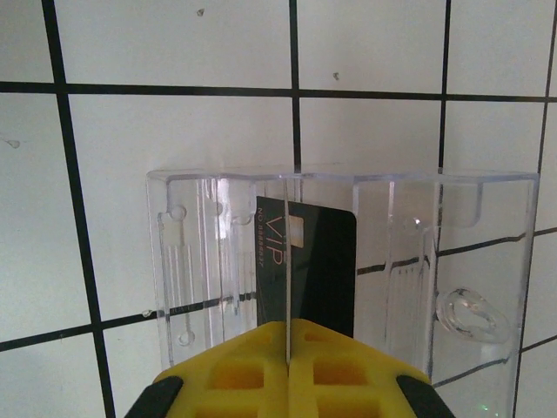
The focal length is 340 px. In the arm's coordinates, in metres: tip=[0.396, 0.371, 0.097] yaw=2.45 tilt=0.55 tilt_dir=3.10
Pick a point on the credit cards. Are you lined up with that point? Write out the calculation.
Credit cards: pixel (313, 262)
Spot straight below the gripper: (212, 265)
Gap right in the picture: about 0.020 m
Gap up in the picture: about 0.014 m
Picture right, in the arm's axes = (cos(yaw), sin(yaw)) = (cos(2.45), sin(2.45)) = (-0.770, 0.638)
Picture up, in the arm's axes = (-sin(yaw), cos(yaw)) = (-0.638, -0.770)
Move = gap right * picture right + gap up * picture up = 0.020 * (-0.770, 0.638) + 0.014 * (-0.638, -0.770) = (-0.024, 0.002) m
Goal = tip + move = (0.396, 0.371) + (-0.024, 0.002) = (0.372, 0.373) m
Length of the move = sqrt((-0.024)^2 + 0.002^2) = 0.024 m
Lined up (within 0.02 m)? 0.024 >= 0.02, so no
